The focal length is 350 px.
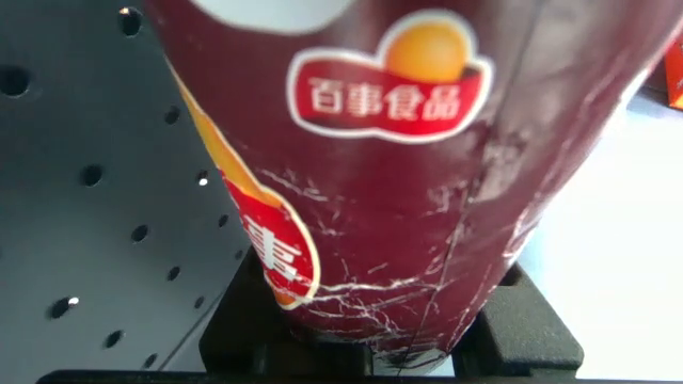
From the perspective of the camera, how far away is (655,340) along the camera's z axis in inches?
8.00

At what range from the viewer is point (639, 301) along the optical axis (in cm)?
21.8

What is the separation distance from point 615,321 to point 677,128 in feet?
0.781

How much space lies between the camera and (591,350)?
199 millimetres

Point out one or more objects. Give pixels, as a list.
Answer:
- can [427,181]

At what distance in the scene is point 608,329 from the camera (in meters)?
0.206

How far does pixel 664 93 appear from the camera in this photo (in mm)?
352

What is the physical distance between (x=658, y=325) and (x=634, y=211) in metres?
0.092

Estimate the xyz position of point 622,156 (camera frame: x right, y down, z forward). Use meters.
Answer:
(0.246, -0.038, 0.302)

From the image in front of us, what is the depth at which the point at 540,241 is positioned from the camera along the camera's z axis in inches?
9.62

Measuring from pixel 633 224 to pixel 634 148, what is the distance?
9.4 centimetres

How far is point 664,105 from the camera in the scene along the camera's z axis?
34.8 centimetres

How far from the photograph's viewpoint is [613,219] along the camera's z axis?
0.848 ft

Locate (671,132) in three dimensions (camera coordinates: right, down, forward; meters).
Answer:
(0.308, -0.062, 0.322)
